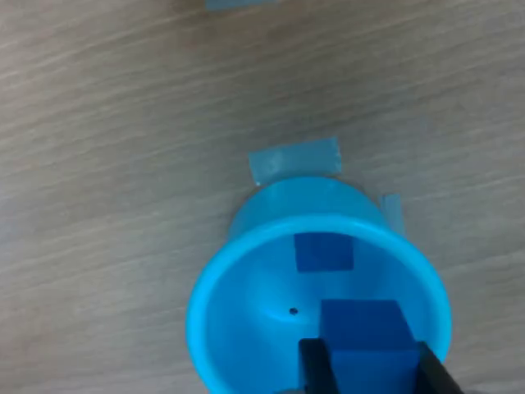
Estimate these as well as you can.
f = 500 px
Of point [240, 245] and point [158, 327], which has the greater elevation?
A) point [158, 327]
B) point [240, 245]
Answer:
B
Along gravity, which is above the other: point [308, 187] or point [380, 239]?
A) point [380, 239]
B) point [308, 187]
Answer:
A
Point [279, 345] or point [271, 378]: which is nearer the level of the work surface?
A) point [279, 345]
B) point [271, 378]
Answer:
A
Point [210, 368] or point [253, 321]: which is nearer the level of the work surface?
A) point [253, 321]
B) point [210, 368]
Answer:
A
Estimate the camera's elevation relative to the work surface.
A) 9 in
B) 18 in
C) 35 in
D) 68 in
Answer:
A
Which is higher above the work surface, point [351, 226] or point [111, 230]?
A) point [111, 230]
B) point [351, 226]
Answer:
B
